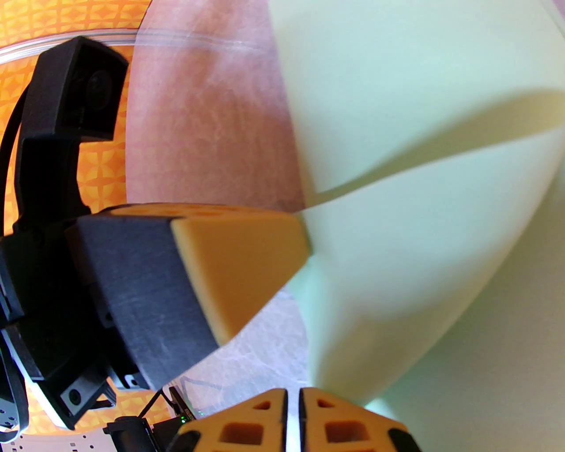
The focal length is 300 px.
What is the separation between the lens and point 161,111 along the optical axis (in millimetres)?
253

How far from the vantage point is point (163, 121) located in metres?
0.25

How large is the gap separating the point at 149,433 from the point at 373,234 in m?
0.45

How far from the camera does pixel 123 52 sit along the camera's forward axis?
459 mm

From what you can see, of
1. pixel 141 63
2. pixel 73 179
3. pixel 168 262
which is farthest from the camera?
pixel 141 63

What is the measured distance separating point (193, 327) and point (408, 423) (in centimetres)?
7.6

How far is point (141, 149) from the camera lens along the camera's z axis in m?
0.35

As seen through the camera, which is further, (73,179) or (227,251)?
(73,179)

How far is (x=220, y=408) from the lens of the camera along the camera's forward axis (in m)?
0.24

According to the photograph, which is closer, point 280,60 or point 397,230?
point 397,230

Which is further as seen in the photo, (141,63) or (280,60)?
(141,63)

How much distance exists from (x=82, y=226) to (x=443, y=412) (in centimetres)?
11.5

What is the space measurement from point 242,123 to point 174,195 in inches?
4.96

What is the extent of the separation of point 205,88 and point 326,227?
13.2cm

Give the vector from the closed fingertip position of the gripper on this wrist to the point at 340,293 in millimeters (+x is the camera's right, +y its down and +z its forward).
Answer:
(15, -32, 6)

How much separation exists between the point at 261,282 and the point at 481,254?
2.16 inches

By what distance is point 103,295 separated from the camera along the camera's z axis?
67mm

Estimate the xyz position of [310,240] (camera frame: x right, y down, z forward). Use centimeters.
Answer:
(0.8, -0.1, 10.4)

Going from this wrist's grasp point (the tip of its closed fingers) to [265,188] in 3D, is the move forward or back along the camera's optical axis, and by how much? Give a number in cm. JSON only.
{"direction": "forward", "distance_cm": 3.6}

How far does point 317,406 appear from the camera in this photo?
75 mm

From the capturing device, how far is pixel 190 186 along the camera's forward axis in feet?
0.66

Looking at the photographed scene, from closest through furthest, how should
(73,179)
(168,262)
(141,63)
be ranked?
(168,262) < (73,179) < (141,63)

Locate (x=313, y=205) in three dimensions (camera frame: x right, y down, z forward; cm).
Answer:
(0.9, -1.3, 10.2)

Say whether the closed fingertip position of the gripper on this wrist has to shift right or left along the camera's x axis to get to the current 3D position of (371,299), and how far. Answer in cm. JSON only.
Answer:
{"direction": "right", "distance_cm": 2.3}

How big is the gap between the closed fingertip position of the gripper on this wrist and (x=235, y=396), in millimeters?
136

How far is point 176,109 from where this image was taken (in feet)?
0.70

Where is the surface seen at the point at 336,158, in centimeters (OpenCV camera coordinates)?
(1.5, -2.7, 9.1)
